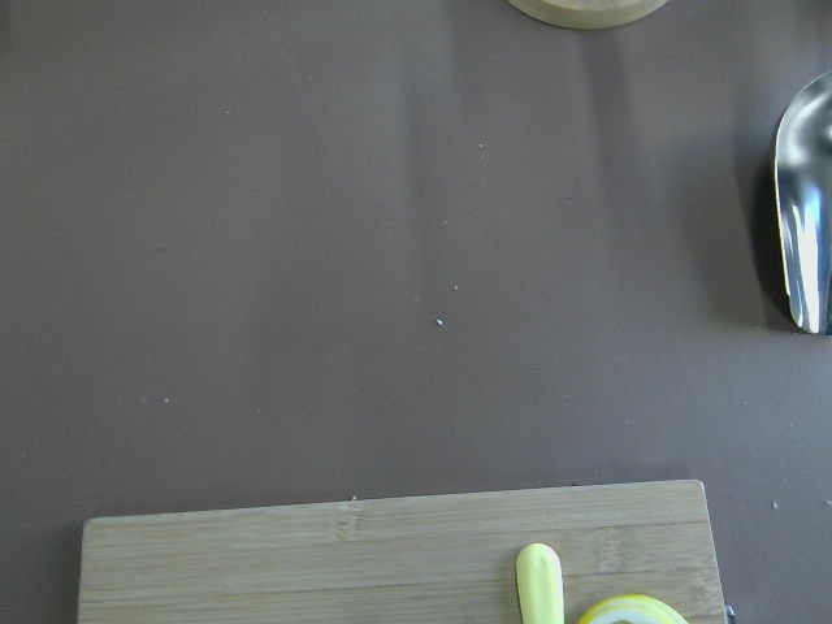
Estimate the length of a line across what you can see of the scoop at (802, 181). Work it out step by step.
True size ≈ 13.6 cm
Opposite edges: (802, 90), (802, 329)
Size in pixels = 329 − 90 = 239 px
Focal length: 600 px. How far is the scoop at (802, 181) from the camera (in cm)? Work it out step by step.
Depth = focal length × true size / size in pixels = 600 × 13.6 / 239 = 34.1 cm
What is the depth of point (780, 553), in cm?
31.2
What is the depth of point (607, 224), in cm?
36.2
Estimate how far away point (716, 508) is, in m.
0.319
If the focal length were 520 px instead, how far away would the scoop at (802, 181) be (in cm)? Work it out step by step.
Depth = focal length × true size / size in pixels = 520 × 13.6 / 239 = 29.6 cm
